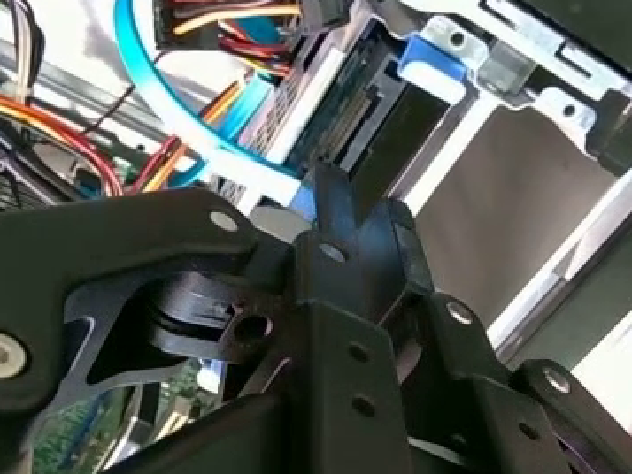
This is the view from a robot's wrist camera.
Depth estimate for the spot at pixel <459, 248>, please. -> Roughly 0.289 m.
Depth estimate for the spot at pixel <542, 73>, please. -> Roughly 0.178 m.
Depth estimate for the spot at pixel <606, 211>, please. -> Roughly 0.186 m.
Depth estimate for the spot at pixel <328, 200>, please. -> Roughly 0.142 m.
